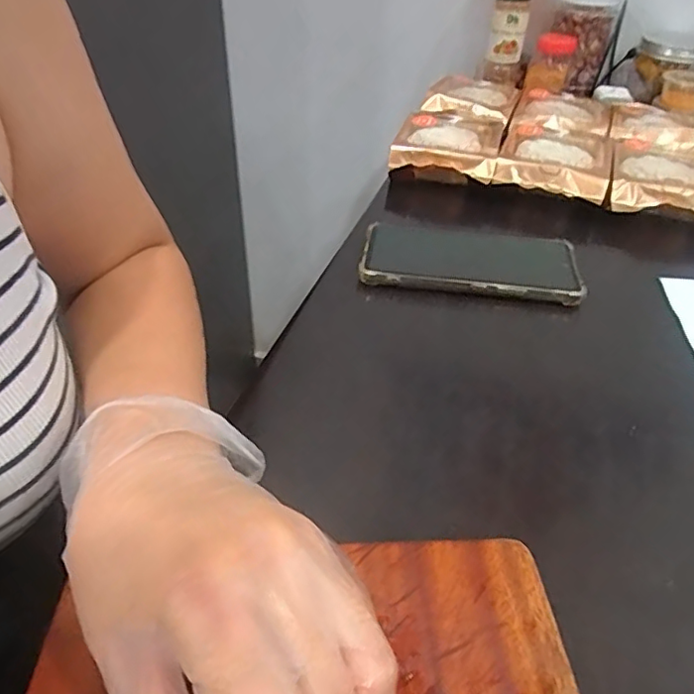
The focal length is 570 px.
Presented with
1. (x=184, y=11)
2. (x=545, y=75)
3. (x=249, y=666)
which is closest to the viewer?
(x=249, y=666)

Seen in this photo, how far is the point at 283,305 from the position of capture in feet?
3.720

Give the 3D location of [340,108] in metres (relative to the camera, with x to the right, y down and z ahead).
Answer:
(-0.011, -0.402, 0.965)

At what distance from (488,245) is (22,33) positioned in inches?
14.37

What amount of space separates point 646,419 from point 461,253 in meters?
0.215

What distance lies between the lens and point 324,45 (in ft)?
3.027

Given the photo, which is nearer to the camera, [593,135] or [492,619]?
[492,619]

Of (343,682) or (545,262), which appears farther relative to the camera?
(545,262)

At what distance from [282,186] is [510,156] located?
1.956 feet

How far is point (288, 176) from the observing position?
1042 millimetres

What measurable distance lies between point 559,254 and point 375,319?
159mm

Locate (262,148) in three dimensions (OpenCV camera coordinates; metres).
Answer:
(-0.152, -0.357, 1.029)

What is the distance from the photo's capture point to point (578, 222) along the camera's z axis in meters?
0.512

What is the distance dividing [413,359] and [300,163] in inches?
28.59

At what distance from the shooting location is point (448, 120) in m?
0.593

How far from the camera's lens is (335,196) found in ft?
3.404

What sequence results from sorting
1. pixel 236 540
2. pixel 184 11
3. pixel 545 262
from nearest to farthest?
pixel 236 540 → pixel 545 262 → pixel 184 11

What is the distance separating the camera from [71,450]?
226mm

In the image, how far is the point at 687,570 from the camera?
25.4 centimetres

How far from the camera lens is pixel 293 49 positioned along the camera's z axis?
93.8cm

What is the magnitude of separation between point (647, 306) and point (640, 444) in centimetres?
15.1

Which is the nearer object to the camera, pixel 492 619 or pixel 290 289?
pixel 492 619

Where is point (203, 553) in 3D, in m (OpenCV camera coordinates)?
(-0.039, 0.056, 0.156)
